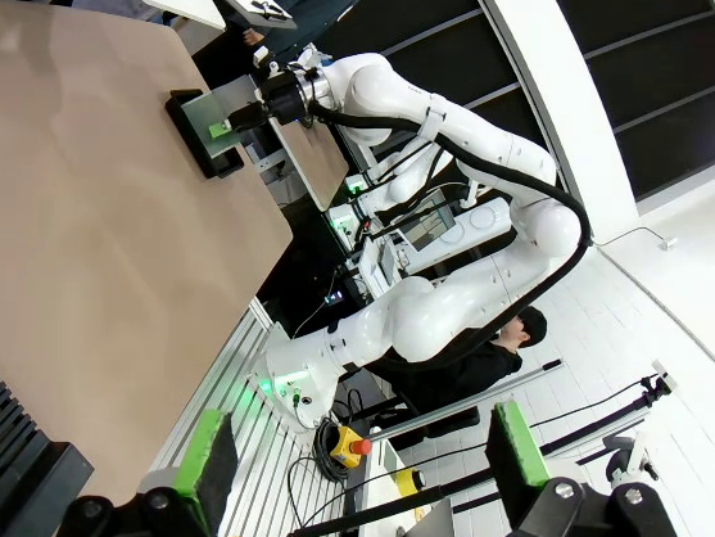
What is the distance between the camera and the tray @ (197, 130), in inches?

About 32.4 in.

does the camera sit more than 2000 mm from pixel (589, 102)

Yes

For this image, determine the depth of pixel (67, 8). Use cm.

I'd say 55.3 cm.

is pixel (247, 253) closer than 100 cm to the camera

Yes

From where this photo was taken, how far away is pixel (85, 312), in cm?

Roughly 41.7 cm.

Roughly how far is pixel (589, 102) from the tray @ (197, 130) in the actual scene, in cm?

It comes to 445.5 cm.

